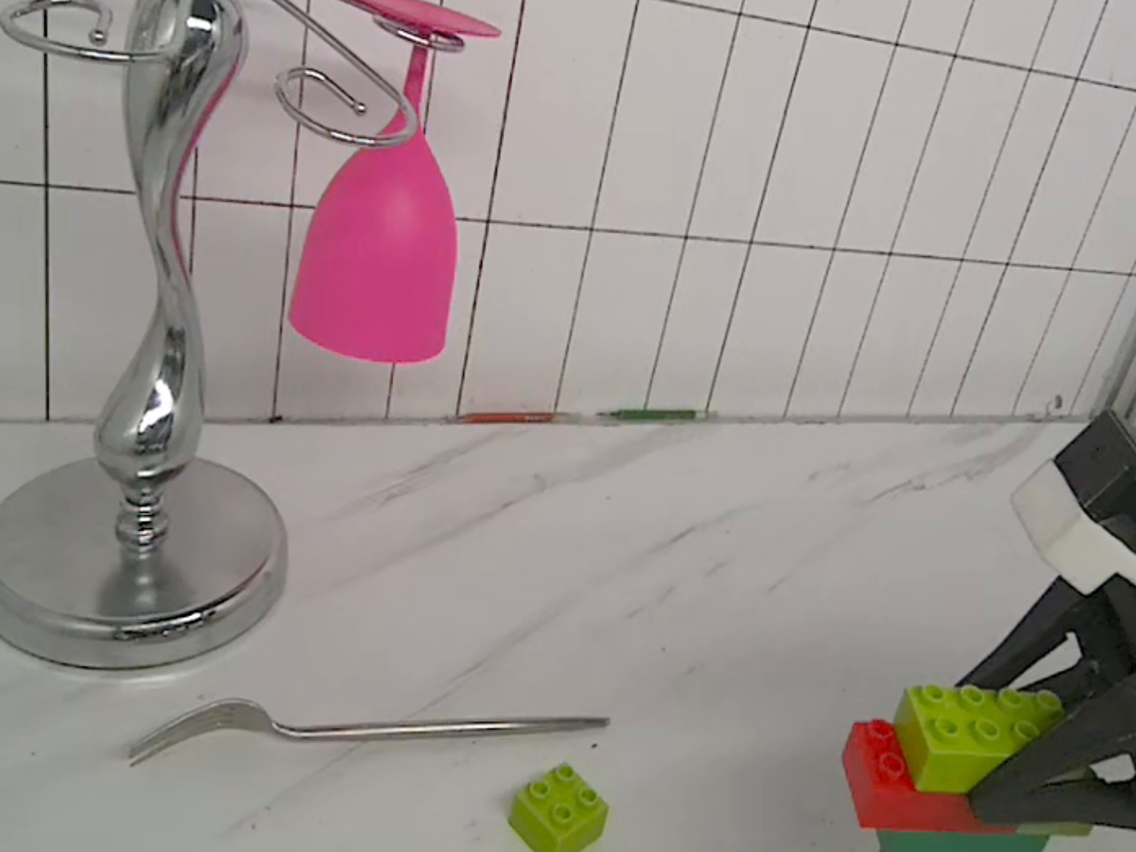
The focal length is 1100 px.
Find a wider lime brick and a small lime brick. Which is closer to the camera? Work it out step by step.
Wider lime brick: pixel (962, 727), depth ~ 40.6 cm
Small lime brick: pixel (559, 815), depth ~ 48.6 cm
Comparison: 40.6 < 48.6
Closer: wider lime brick
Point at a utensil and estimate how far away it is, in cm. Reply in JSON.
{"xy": [233, 712], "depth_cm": 50.4}
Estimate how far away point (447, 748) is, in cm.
52.3
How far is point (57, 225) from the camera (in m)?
0.651
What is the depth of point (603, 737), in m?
0.554
